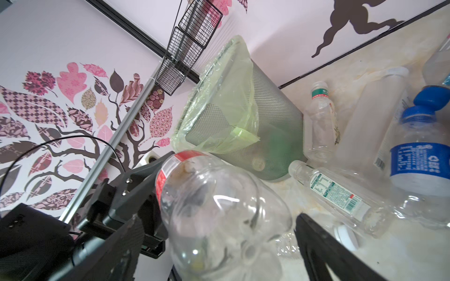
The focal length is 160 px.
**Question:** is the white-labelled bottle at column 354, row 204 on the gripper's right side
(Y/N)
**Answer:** Y

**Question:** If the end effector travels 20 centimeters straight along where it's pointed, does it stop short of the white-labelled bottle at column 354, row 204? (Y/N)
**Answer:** N

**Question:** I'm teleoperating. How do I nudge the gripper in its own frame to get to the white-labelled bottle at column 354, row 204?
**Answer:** right 19.2 centimeters, down 9.5 centimeters, forward 9.2 centimeters

